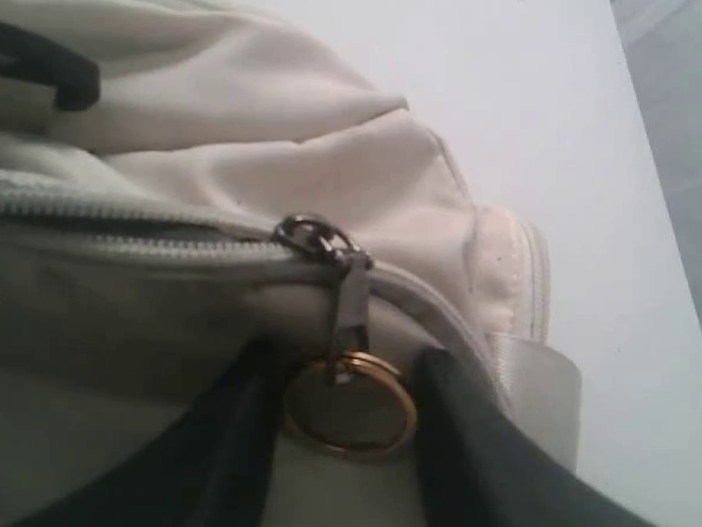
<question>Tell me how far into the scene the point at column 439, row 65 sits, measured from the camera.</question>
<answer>approximately 0.378 m</answer>
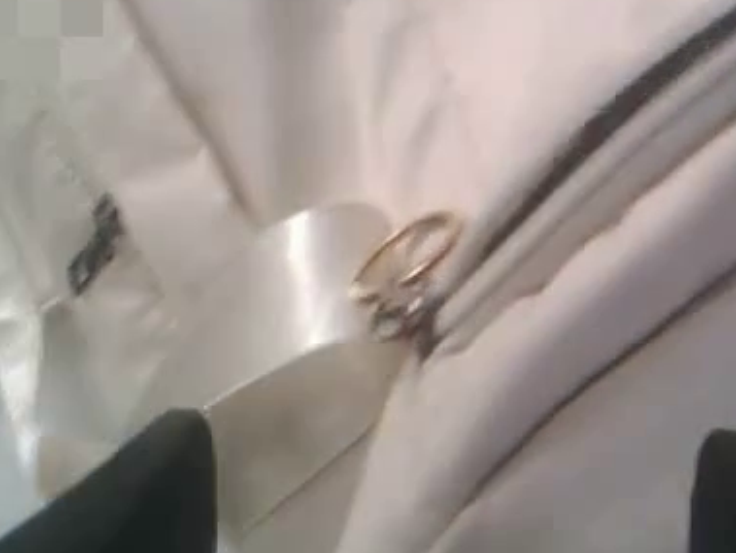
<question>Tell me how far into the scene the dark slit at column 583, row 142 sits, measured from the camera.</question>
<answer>approximately 0.176 m</answer>
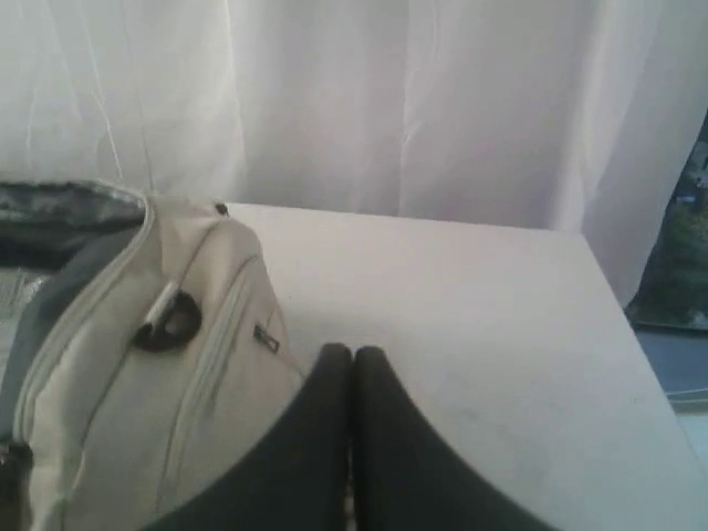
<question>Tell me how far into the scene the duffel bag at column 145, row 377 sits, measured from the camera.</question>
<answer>approximately 0.294 m</answer>
